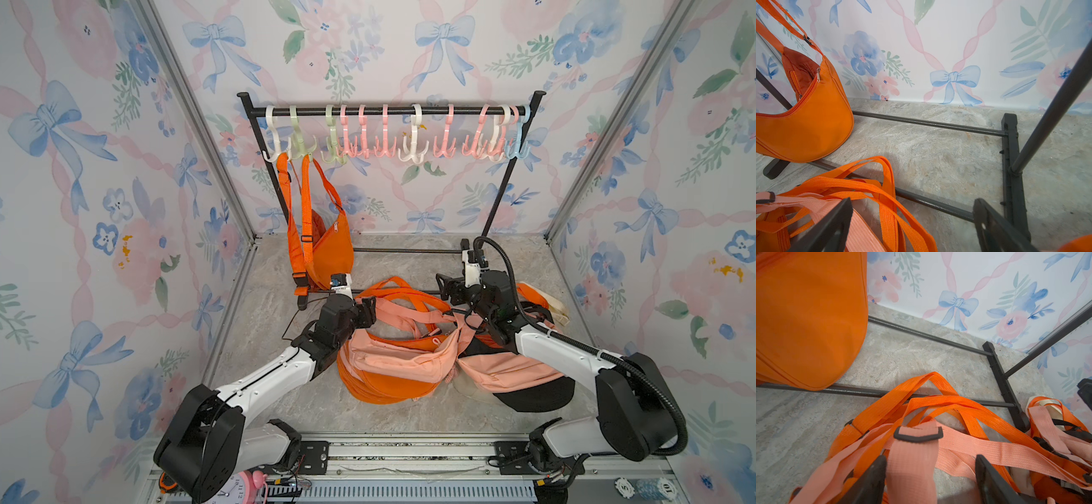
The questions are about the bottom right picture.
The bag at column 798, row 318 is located 0.229 m from the end effector's fingertips.
